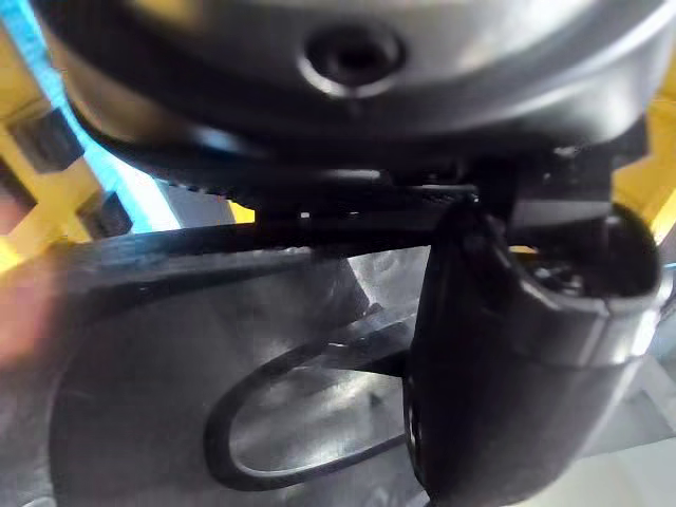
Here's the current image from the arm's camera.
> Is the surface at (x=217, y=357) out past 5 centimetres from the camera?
yes
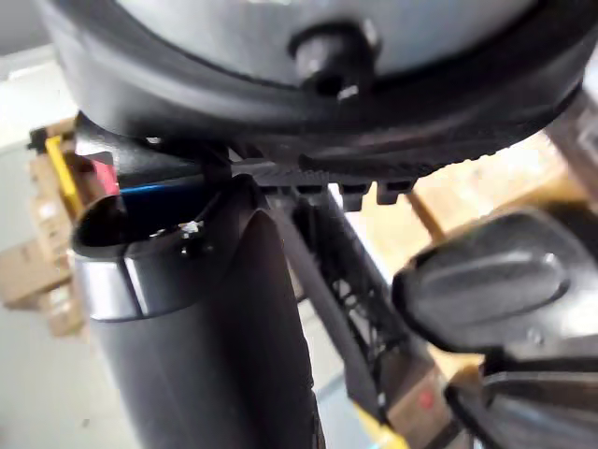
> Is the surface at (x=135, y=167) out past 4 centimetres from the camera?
yes
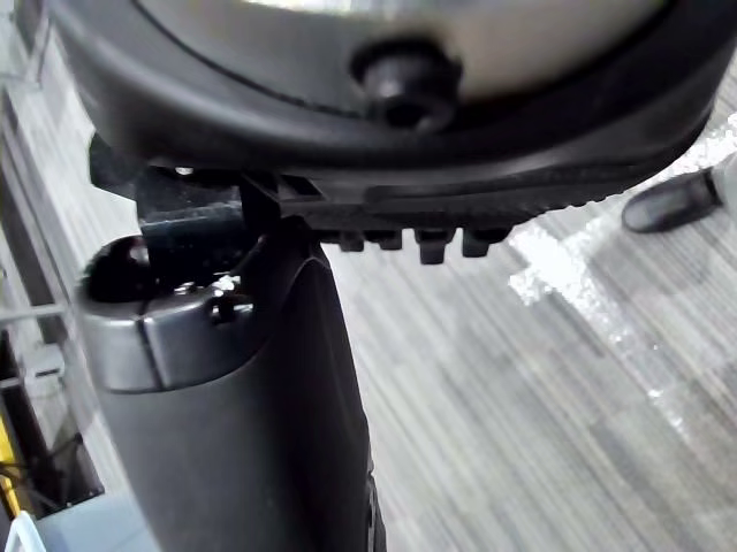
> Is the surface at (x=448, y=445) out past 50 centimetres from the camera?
yes
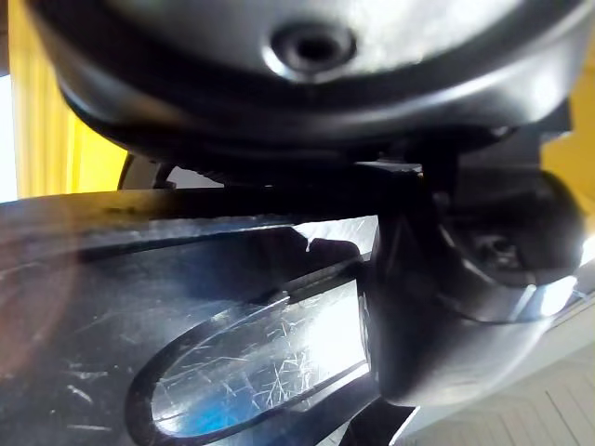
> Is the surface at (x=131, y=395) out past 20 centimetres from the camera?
no
